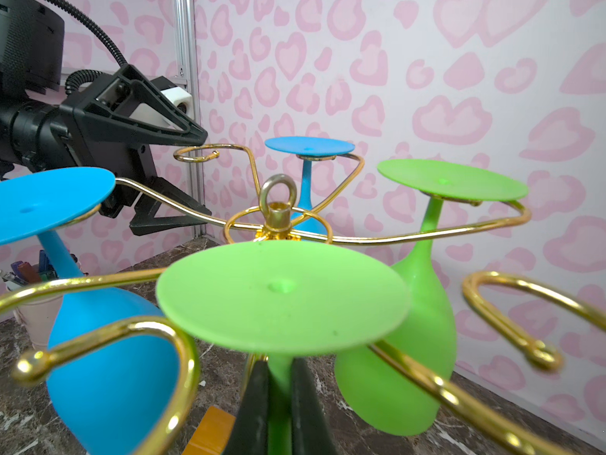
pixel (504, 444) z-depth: 9.0 cm
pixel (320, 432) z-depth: 6.2 cm
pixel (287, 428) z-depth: 7.7 cm
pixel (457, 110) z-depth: 41.0 cm
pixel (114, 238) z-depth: 61.3 cm
